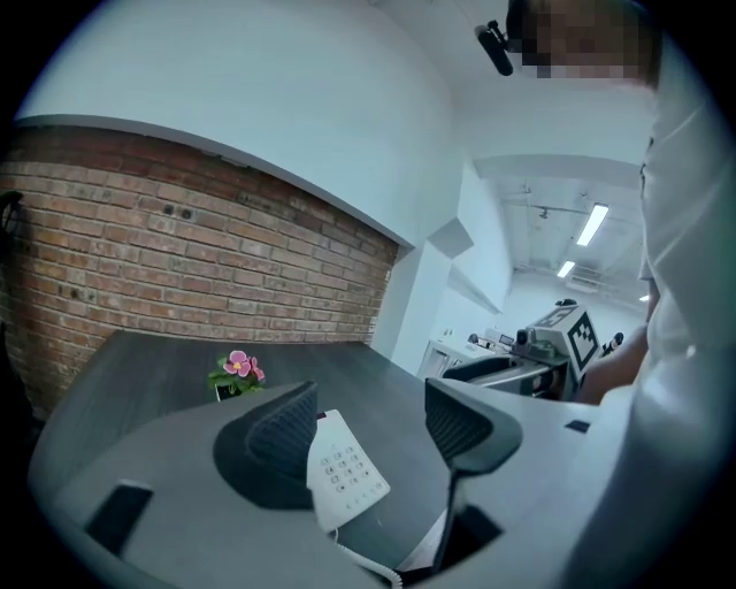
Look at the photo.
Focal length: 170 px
### Can you tell me which is farther away, the spot at pixel (326, 268) or the spot at pixel (431, 373)?
The spot at pixel (431, 373).

### Which is nearest the camera out of the spot at pixel (472, 252) and the spot at pixel (508, 291)?
The spot at pixel (472, 252).

### Give me the range from the camera to the spot at pixel (258, 335).
Roughly 656 millimetres.

### Find the distance between the spot at pixel (258, 335) and the spot at pixel (404, 169).
Roughly 1075 millimetres.

### How far away does the spot at pixel (404, 169) sit from the point where this was shot?
Roughly 794 millimetres.

### Looking at this photo, what's the depth of the spot at pixel (277, 352)?
Roughly 635 millimetres.

